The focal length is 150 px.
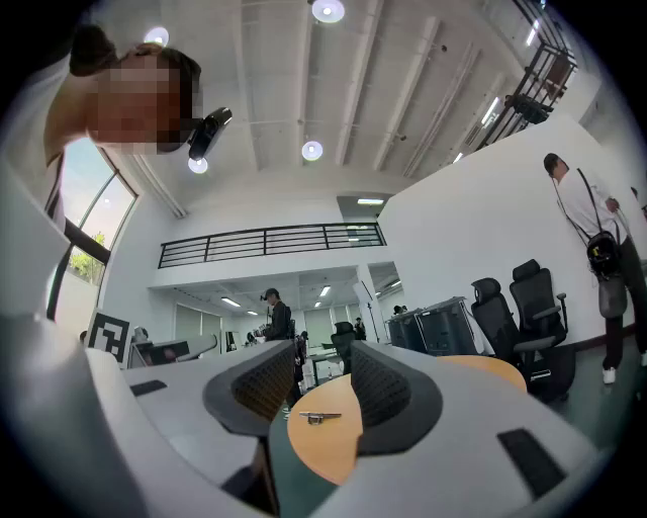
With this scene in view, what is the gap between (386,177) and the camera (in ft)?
16.322

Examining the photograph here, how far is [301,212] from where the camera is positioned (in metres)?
4.111

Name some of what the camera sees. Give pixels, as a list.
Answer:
- metal clip [318,417]
- round wooden table [326,449]

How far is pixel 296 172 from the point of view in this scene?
4.532 m
